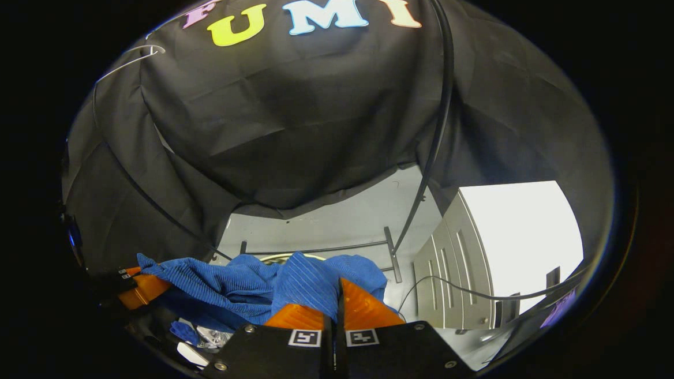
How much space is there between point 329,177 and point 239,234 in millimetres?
899

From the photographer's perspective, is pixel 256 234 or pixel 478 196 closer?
pixel 478 196

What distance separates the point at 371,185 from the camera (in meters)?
1.222

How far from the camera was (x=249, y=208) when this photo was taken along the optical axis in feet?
3.556

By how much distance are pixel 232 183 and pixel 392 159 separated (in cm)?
96.6

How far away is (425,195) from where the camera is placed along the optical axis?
1.121m

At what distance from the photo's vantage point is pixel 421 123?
950 millimetres

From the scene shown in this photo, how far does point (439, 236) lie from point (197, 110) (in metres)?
1.111

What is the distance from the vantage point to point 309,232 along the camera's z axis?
3.837ft

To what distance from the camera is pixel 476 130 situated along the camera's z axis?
68.1 centimetres

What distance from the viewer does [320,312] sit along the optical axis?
89mm

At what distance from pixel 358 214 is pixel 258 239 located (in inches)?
29.53

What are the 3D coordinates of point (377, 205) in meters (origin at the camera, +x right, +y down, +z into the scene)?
(0.263, 0.114, 1.184)

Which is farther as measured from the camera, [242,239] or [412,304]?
[242,239]

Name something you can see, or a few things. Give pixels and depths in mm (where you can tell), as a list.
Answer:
- garment [286,282]
- grey panelled cabinet [453,274]: 384 mm

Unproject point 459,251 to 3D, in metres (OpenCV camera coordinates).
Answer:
(0.318, 0.177, 0.378)

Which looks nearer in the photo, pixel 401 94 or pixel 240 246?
pixel 401 94

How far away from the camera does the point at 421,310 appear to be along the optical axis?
0.573 m
